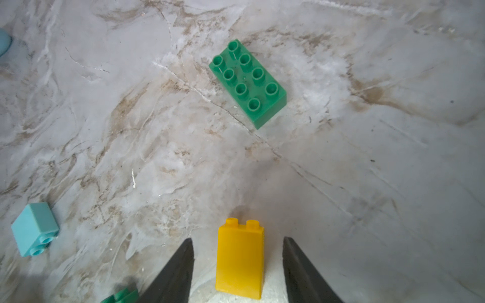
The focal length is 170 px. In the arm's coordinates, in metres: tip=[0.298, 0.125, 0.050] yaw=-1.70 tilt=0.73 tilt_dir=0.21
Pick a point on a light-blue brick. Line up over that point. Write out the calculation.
Light-blue brick: at (41, 230)
Going straight down, the gripper lands at: (249, 237)
Gap right in the picture ~ -0.213 m
Gap up in the picture ~ -0.011 m (measured in the arm's xy plane; from this camera angle, the point appears above the landing spot)
Picture right, in the arm's axes = (cos(yaw), sin(yaw)) = (cos(-1.70), sin(-1.70)) = (-0.129, -0.992)
Picture up, in the arm's axes = (-sin(yaw), cos(yaw)) = (0.992, -0.129)
Move = gap right * picture right + gap up * picture up = -0.213 * (-0.129, -0.992) + (-0.011) * (0.992, -0.129) = (0.017, 0.213) m
Target = tip + move = (0.298, 0.125) + (0.017, 0.213) = (0.315, 0.338) m
Distance to move = sqrt(0.017**2 + 0.213**2) = 0.214 m
Lined up before moving (within 0.02 m)? 0.214 >= 0.02, so no
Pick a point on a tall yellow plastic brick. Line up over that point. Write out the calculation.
Tall yellow plastic brick: at (240, 272)
Going straight down, the gripper lands at: (249, 237)
Gap right in the picture ~ -0.006 m
Gap up in the picture ~ -0.021 m
Picture right, in the arm's axes = (cos(yaw), sin(yaw)) = (cos(-1.70), sin(-1.70)) = (-0.129, -0.992)
Picture up, in the arm's axes = (-sin(yaw), cos(yaw)) = (0.992, -0.129)
Move = gap right * picture right + gap up * picture up = -0.006 * (-0.129, -0.992) + (-0.021) * (0.992, -0.129) = (-0.020, 0.009) m
Target = tip + move = (0.298, 0.125) + (-0.020, 0.009) = (0.278, 0.134) m
Distance to move = sqrt((-0.020)**2 + 0.009**2) = 0.022 m
Lined up before moving (within 0.02 m)? 0.022 >= 0.02, so no
